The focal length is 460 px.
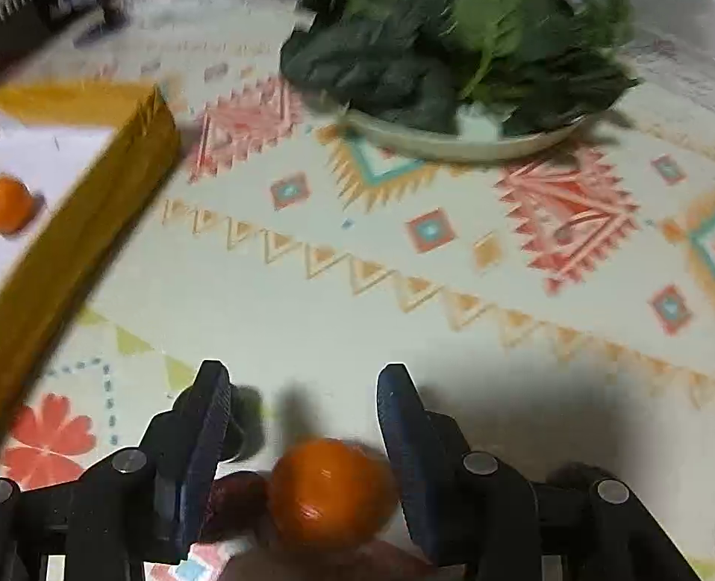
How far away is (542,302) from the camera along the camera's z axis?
0.568ft

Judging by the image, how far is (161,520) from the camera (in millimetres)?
67

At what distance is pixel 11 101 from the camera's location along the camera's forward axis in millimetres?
262

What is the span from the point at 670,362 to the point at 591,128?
13.9 cm

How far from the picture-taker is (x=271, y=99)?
26.2cm

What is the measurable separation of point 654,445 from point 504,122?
6.13 inches

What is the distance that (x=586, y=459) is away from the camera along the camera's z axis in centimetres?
13.9

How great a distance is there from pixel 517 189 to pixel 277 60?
19.3 centimetres

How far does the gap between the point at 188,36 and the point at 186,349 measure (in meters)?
0.303

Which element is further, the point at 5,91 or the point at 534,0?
the point at 5,91

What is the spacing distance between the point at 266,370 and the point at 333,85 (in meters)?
0.128

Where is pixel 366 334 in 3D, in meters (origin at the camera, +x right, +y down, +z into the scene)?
(0.003, 0.017, 0.174)

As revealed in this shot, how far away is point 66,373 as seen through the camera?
0.173m

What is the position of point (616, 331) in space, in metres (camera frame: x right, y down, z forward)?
(0.104, 0.018, 0.162)

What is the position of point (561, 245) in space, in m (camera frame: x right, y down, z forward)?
(0.090, -0.018, 0.186)

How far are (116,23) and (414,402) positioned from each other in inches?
19.96

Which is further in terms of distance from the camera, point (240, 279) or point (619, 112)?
point (619, 112)

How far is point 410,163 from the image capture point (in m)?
0.220

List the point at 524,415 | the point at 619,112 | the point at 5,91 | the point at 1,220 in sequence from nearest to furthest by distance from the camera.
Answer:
the point at 524,415, the point at 1,220, the point at 619,112, the point at 5,91

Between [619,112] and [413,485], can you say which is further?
[619,112]

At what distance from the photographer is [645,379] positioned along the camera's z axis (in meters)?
0.150

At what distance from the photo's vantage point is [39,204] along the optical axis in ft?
0.761

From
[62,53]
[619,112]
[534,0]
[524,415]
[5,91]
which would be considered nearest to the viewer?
[524,415]
